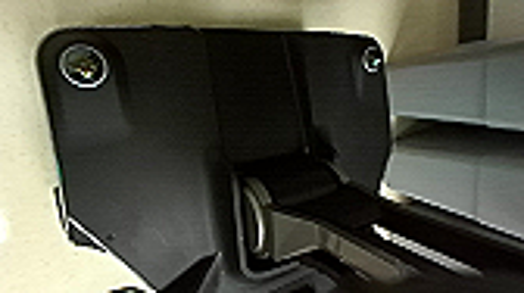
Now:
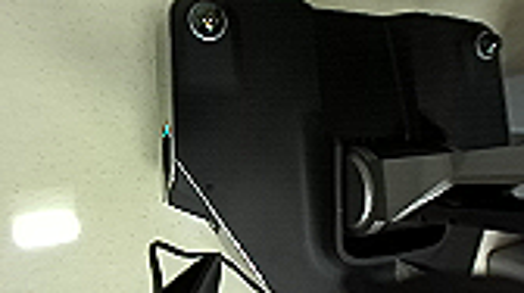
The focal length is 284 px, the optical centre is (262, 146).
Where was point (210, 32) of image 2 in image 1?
[87, 79]
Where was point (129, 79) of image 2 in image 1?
[11, 100]
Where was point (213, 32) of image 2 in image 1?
[91, 79]
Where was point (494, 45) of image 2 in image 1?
[378, 60]
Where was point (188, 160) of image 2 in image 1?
[82, 215]
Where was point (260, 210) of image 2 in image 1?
[166, 249]
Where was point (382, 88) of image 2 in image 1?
[282, 106]
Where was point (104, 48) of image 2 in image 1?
out of view
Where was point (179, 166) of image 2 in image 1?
[72, 223]
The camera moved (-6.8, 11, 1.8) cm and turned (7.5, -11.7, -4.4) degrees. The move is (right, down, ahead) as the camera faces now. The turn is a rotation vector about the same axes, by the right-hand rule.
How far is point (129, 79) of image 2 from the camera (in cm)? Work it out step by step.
Same point in image 1: (11, 100)
Lens distortion: small
Corrected for the turn = (11, 100) rotated by (-7.5, 11.7, 4.4) degrees = (104, 127)
Parallax in y = 127 - 79 = 48 px
Pixels from centre = 127 - 146 = -19 px
Depth = (focal length · move down - pixels from centre · move ahead) / parallax = (284 · 11 - (-19) · 1.8) / 48 = (3124 - (-34.2)) / 48 = 3158.2 / 48 = 65.8 cm
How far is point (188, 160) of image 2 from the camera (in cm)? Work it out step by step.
Same point in image 1: (82, 215)
Lens distortion: small
Corrected for the turn = (82, 215) rotated by (-7.5, 11.7, 4.4) degrees = (145, 235)
Parallax in y = 235 - 160 = 75 px
Pixels from centre = 235 - 146 = 89 px
Depth = (focal length · move down - pixels from centre · move ahead) / parallax = (284 · 11 - 89 · 1.8) / 75 = (3124 - 160.2) / 75 = 2963.8 / 75 = 39.5 cm
